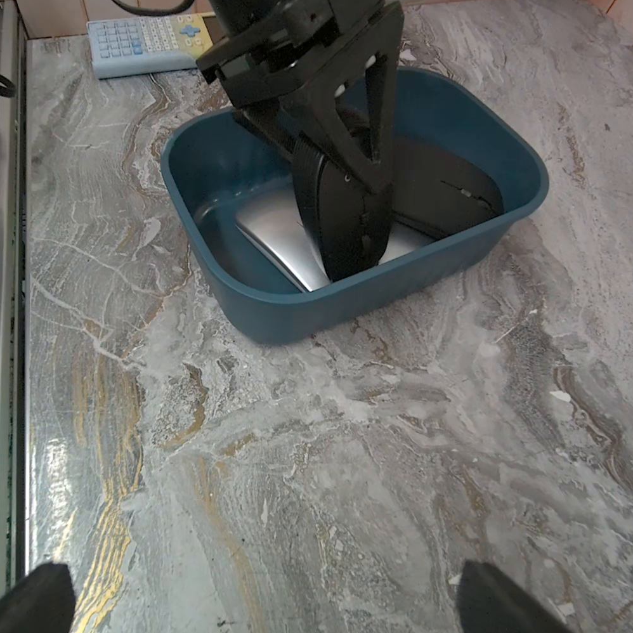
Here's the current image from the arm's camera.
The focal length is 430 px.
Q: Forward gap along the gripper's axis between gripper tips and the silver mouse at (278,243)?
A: 235 mm
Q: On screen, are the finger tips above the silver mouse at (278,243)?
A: No
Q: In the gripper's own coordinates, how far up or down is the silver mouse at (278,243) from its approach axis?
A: Up by 11 mm
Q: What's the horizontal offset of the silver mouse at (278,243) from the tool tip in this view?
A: Right by 3 mm
